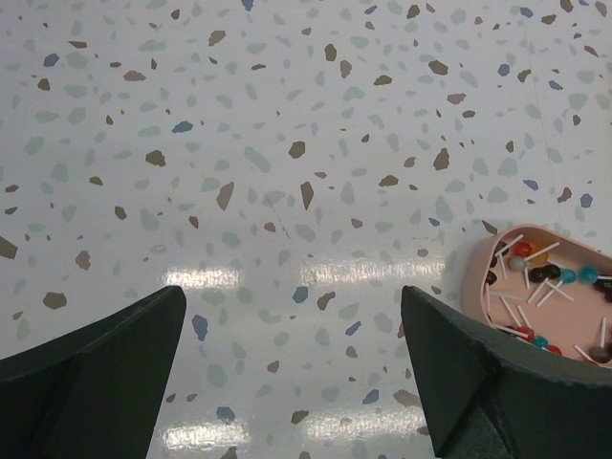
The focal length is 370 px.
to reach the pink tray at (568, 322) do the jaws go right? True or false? True.
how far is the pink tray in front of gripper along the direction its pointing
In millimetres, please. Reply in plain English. That'd be 77mm.
